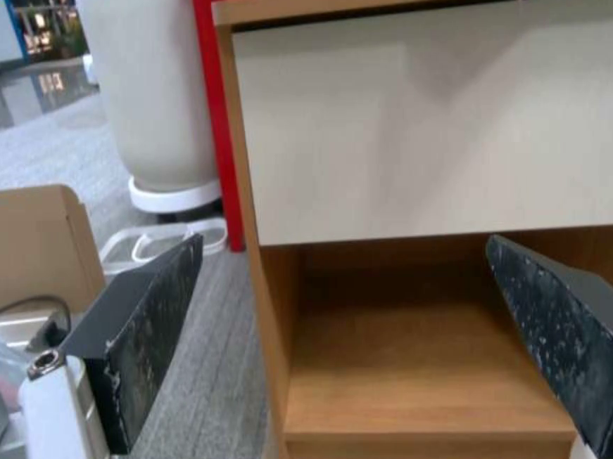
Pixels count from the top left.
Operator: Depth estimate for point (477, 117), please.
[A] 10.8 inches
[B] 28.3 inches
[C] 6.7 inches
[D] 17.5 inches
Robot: [A] 10.8 inches
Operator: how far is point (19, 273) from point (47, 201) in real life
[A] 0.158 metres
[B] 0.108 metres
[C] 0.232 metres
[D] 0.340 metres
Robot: [A] 0.158 metres
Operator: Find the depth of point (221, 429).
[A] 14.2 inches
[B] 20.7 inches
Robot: [B] 20.7 inches
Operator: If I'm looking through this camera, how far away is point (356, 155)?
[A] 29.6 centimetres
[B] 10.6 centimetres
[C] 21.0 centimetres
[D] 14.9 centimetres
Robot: [A] 29.6 centimetres
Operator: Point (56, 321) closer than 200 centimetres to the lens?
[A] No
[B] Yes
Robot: [B] Yes
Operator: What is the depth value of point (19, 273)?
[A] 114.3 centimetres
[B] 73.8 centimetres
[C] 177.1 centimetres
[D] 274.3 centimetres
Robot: [B] 73.8 centimetres
